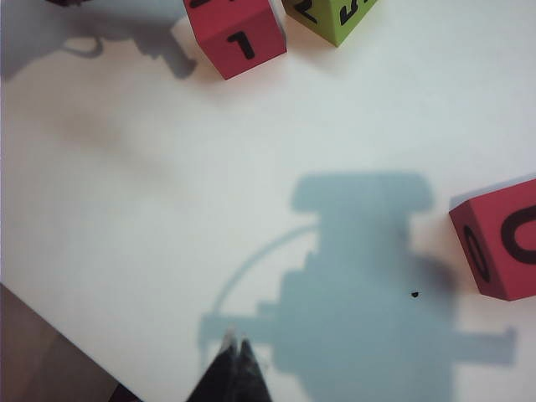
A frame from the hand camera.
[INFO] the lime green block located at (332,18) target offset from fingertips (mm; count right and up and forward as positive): 41, 53, 199
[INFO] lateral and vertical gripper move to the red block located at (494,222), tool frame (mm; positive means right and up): 110, -21
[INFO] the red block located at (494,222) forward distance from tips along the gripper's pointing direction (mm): 87
